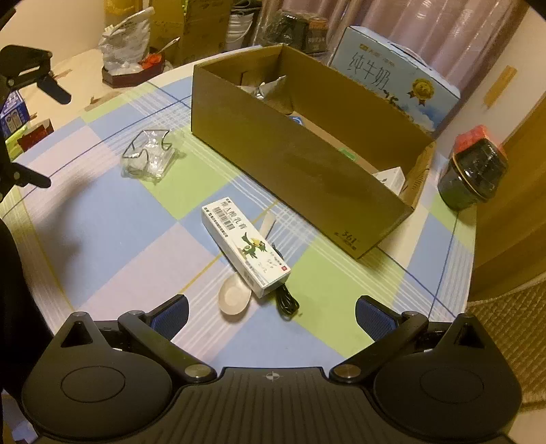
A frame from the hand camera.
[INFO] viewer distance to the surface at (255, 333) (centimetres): 26.5
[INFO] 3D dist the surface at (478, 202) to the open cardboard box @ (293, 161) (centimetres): 42.7
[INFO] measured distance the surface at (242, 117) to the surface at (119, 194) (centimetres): 19.6
